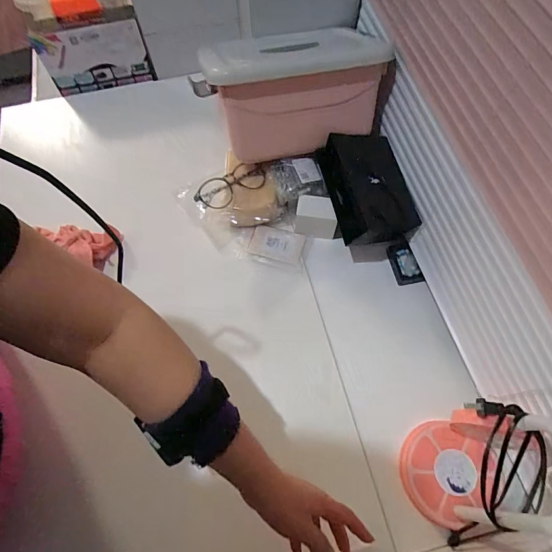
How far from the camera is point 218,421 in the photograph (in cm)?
38.6

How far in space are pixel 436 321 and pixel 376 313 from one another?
0.097 metres

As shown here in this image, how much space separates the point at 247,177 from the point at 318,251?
7.12 inches

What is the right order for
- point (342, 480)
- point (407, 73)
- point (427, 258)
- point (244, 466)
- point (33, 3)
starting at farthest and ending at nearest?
point (33, 3) > point (427, 258) > point (407, 73) > point (342, 480) > point (244, 466)

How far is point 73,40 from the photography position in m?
0.833

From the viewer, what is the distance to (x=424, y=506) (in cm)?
49.5

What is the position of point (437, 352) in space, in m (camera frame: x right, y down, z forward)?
(0.260, 0.123, 0.610)

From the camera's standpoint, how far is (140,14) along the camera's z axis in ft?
2.746

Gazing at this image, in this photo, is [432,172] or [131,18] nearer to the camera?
[432,172]

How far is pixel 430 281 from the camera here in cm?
63.1

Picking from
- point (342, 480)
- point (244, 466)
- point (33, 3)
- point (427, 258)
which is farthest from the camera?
point (33, 3)

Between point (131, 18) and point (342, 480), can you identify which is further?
point (131, 18)

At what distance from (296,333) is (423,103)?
0.407 meters

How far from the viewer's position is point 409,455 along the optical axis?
51.6 cm

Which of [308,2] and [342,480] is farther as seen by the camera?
[308,2]

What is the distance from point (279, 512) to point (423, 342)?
14.34 inches

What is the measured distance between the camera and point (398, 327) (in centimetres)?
64.4

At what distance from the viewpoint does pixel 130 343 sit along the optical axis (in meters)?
0.336

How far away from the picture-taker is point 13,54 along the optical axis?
84.4 cm

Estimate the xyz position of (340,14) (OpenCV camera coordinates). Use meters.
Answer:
(0.116, -0.470, 0.675)

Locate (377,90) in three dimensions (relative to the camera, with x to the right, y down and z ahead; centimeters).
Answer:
(15.8, -28.9, 58.7)

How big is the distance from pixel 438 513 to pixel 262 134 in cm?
60.9

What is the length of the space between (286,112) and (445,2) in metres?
0.330
